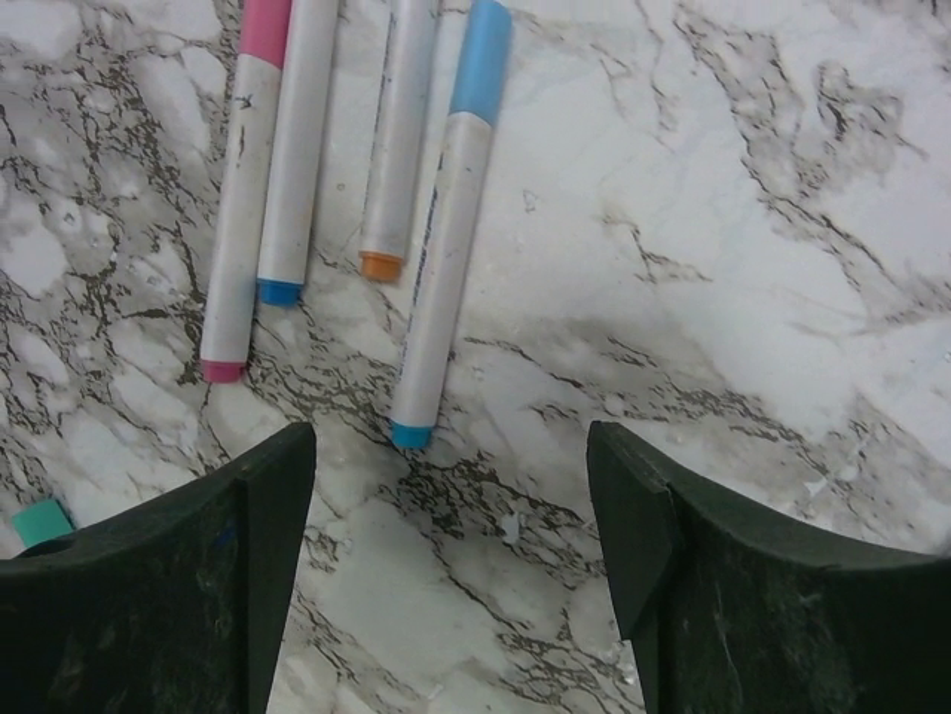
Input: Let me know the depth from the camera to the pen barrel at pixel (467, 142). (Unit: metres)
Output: About 0.158 m.
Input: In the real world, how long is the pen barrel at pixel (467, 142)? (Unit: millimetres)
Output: Estimated 87 mm.
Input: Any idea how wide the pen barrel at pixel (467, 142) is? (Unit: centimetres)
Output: Just about 1.3 cm.
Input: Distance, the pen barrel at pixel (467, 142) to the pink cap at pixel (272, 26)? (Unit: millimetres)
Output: approx 65 mm
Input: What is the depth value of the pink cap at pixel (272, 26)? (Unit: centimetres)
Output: About 16.3 cm.
